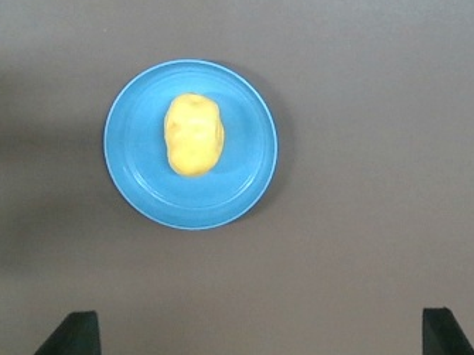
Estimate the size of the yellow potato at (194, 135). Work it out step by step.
Real span ~ 9.0 cm
Edges: (194, 94), (194, 176)
Span in the image = 176 - 94 = 82 px
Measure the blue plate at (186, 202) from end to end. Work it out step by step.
Real span ~ 19.7 cm
Edges: (105, 144), (276, 144)
Span in the image = 276 - 105 = 171 px
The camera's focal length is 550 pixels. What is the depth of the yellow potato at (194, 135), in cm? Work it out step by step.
Distance = focal length * real span / span in the image = 550 * 9.0 / 82 = 60.4 cm
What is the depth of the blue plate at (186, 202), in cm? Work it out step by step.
Distance = focal length * real span / span in the image = 550 * 19.7 / 171 = 63.4 cm
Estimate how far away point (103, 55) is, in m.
0.635
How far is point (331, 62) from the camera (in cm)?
63.2
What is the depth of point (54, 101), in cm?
64.4
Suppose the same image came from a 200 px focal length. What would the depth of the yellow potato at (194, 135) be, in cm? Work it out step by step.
Distance = focal length * real span / span in the image = 200 * 9.0 / 82 = 22.0 cm
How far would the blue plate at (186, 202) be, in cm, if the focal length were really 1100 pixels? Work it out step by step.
Distance = focal length * real span / span in the image = 1100 * 19.7 / 171 = 126.7 cm
